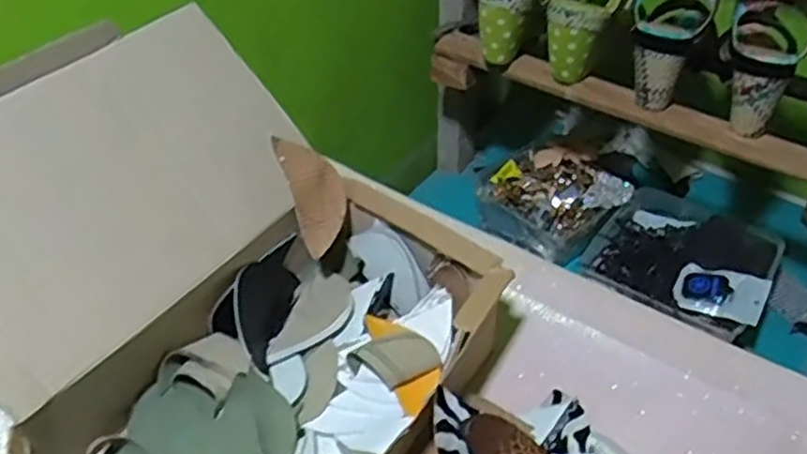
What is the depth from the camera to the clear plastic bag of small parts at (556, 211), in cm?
97.5
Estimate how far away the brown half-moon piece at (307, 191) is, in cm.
66.7
